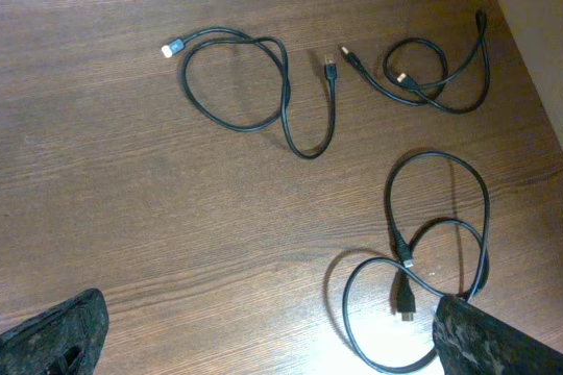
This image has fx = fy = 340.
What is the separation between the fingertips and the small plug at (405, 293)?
14.9in
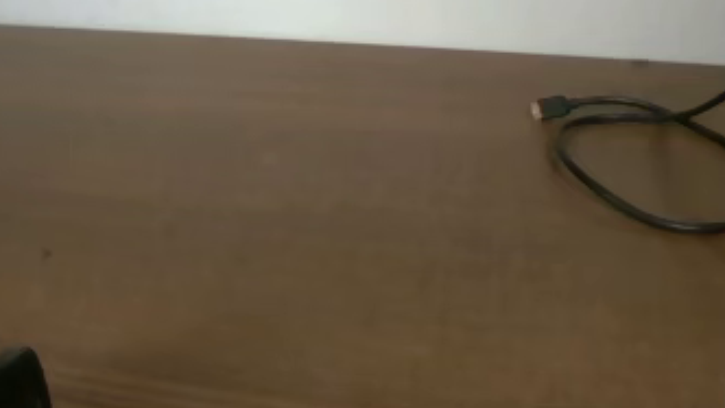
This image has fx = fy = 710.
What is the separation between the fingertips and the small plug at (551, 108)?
17.3in
